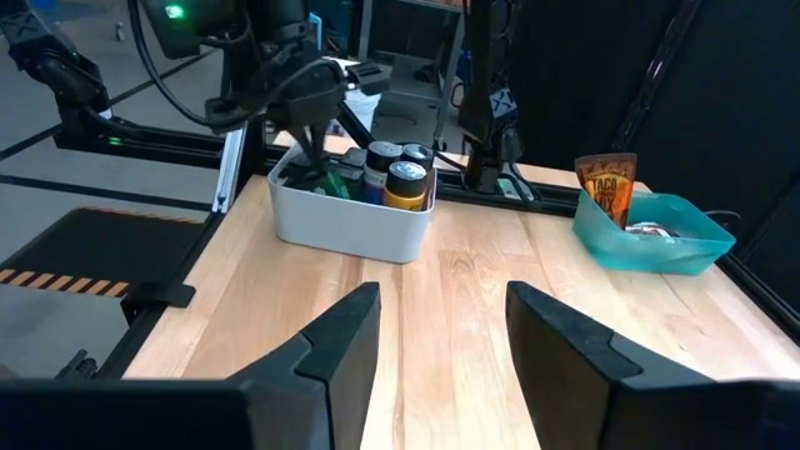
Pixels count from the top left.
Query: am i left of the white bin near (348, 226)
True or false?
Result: false
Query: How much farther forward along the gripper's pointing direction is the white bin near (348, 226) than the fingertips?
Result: 34.3 centimeters from the fingertips.
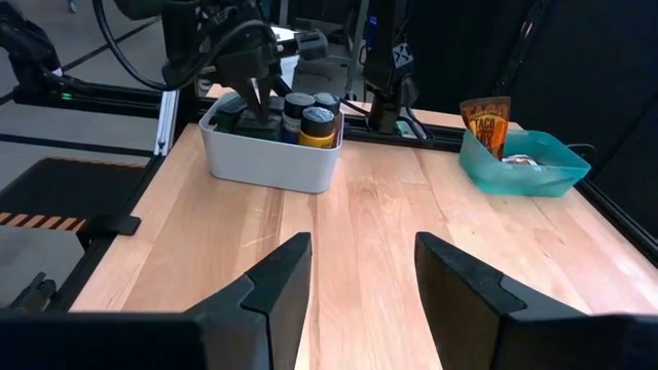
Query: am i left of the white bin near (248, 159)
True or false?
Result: false
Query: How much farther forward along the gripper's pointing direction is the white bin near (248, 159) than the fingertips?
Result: 34.0 centimeters from the fingertips.
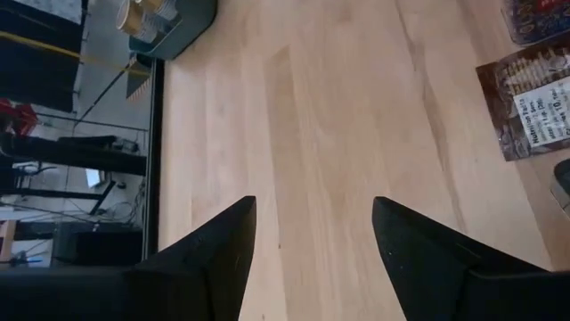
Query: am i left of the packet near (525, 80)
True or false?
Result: true
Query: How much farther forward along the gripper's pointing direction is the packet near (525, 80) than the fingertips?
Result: 11.9 centimeters from the fingertips.
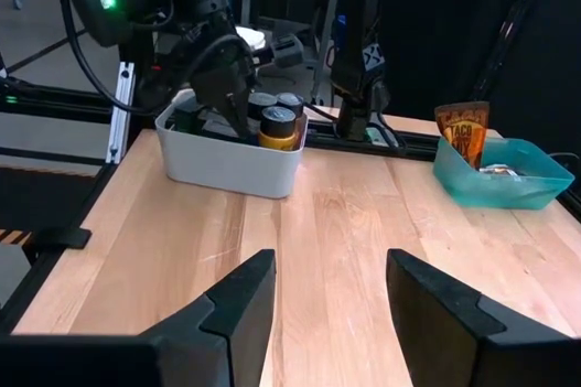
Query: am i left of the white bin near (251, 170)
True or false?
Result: false
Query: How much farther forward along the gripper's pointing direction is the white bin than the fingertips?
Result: 34.9 centimeters from the fingertips.
